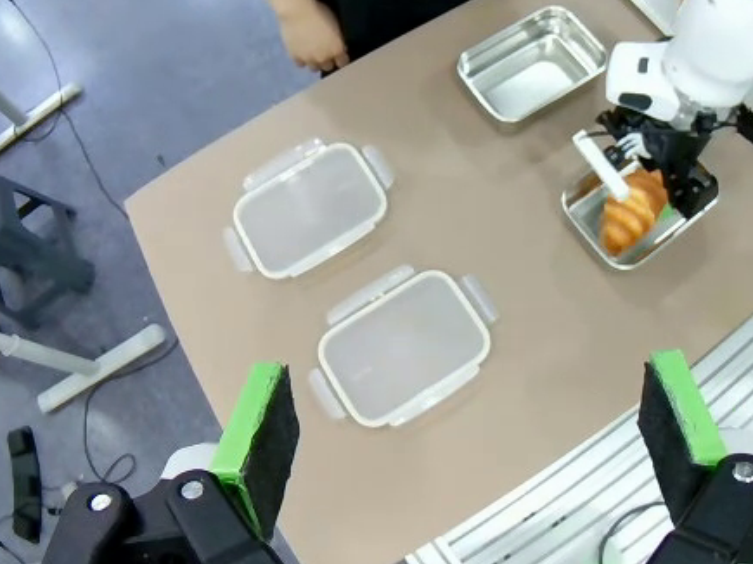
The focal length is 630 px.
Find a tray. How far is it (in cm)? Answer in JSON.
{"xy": [516, 73], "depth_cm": 87.3}
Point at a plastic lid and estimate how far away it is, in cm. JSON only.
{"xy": [324, 199], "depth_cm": 79.4}
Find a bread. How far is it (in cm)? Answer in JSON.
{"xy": [629, 220], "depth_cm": 72.6}
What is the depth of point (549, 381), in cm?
71.1
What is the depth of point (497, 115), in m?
0.784
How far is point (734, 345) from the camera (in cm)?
85.5
